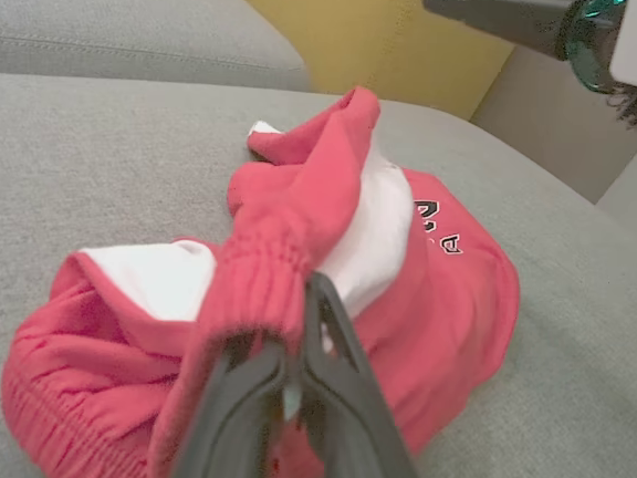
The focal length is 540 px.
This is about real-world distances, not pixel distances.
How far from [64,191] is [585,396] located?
0.30 metres

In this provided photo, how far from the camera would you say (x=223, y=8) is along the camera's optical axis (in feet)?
2.36

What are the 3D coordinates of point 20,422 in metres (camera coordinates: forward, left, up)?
(0.134, 0.078, -0.048)

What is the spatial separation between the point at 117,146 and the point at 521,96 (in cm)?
80.3

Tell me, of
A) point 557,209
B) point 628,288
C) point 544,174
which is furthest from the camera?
point 544,174

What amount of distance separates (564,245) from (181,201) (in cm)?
33.4

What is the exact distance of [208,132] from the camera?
0.35 meters

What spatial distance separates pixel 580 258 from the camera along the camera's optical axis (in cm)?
45.6

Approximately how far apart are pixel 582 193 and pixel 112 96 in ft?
2.95

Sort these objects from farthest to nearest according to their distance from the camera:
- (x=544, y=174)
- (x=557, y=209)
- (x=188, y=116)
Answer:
(x=544, y=174) → (x=557, y=209) → (x=188, y=116)

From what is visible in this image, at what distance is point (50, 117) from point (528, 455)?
30.4 centimetres

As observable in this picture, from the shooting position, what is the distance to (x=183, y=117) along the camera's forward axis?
0.36 m

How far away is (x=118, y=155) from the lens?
0.966ft

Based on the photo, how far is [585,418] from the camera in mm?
291

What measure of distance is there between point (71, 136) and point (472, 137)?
1.469ft

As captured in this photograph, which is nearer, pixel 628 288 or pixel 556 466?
pixel 556 466

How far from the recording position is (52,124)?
295 mm

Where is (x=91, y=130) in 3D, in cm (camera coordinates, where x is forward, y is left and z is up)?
(30.4, 13.1, 6.3)

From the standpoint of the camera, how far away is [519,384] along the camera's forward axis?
0.29 metres

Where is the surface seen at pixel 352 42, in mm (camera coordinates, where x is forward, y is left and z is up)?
(778, -47, 280)

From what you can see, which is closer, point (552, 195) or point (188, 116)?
point (188, 116)

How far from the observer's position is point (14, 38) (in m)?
0.48

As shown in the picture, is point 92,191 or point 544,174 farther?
point 544,174
